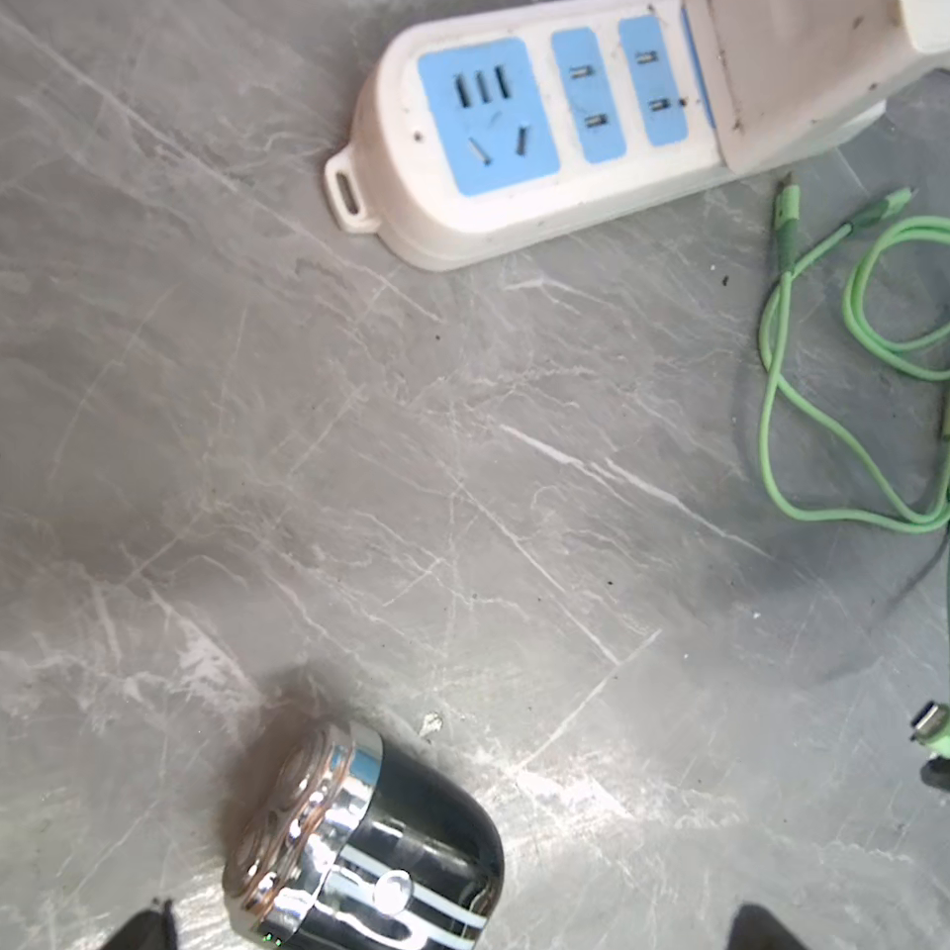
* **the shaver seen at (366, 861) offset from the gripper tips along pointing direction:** 5.6 cm
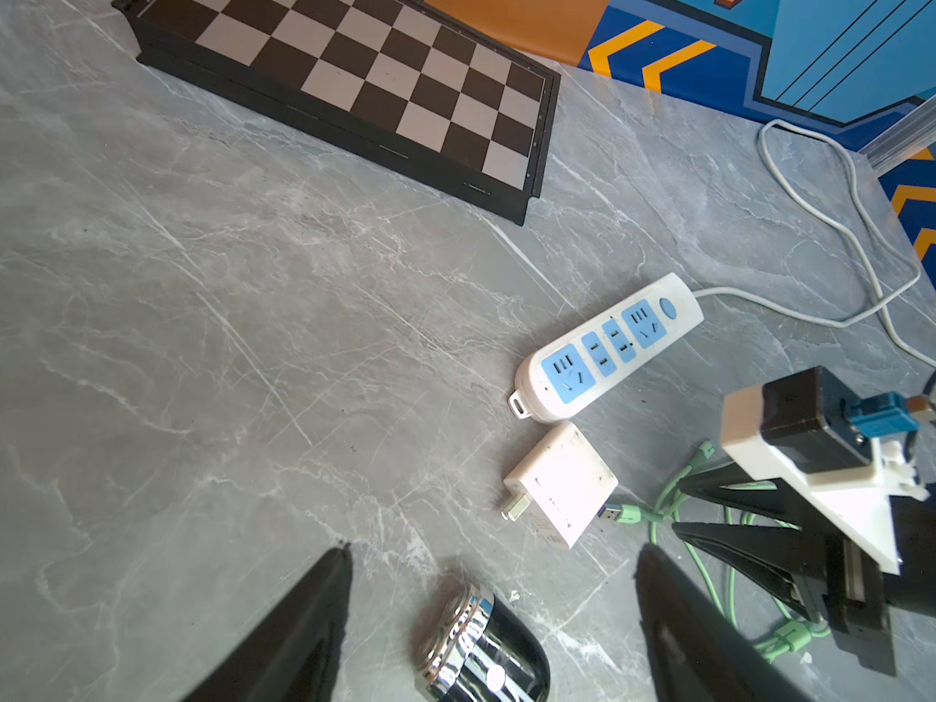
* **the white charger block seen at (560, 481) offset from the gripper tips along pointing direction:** 12.8 cm
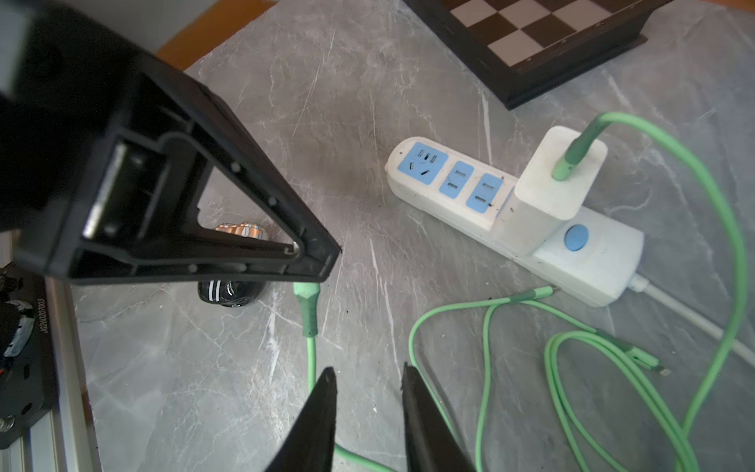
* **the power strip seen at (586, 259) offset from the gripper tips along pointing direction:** 8.8 cm
